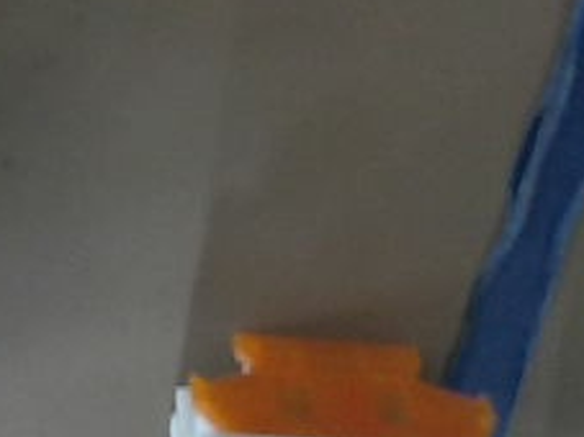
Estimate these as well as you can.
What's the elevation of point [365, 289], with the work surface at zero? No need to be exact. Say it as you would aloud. Zero millimetres
